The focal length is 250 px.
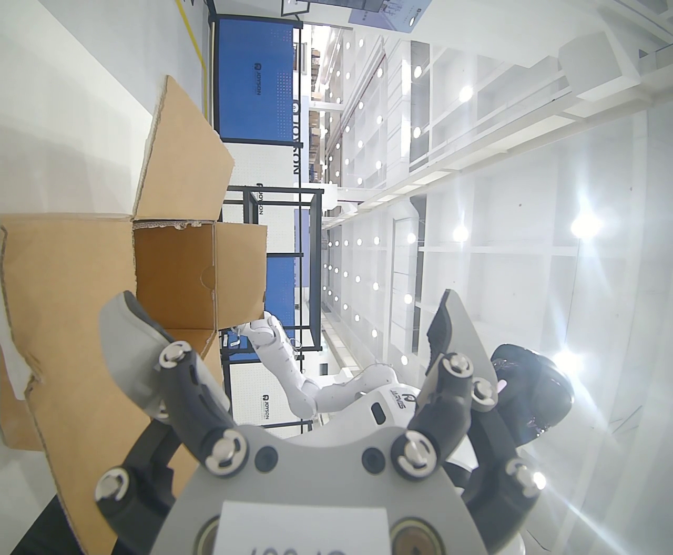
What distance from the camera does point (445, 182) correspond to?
5206 mm

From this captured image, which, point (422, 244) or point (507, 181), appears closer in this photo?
point (507, 181)

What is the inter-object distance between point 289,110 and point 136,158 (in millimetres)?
3086

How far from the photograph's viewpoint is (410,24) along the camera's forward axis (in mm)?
2752

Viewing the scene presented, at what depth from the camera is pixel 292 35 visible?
2.807 m

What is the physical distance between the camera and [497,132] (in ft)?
12.785

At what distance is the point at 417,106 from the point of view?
5184mm

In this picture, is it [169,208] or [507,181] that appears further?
[507,181]

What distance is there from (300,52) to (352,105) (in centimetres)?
435.4

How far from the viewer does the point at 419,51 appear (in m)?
4.613

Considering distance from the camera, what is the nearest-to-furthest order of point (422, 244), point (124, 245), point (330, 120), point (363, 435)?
point (124, 245) → point (363, 435) → point (422, 244) → point (330, 120)

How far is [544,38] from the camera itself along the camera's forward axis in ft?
8.508

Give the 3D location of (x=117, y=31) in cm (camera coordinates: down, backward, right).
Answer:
(-132.8, -116.9, -108.0)

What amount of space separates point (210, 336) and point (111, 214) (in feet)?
0.883

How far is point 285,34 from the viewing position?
2.792 meters

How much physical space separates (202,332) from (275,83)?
3425mm

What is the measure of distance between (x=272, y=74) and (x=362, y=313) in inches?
236.13

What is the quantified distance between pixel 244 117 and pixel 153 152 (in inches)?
131.98

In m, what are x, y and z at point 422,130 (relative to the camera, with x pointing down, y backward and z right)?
(-3.295, -5.330, 2.185)

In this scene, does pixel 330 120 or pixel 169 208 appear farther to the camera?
pixel 330 120

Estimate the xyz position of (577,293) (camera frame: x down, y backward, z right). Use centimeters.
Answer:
(14.7, -322.8, 348.1)

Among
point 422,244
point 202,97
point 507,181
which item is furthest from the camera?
point 422,244

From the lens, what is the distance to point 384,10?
101.35 inches
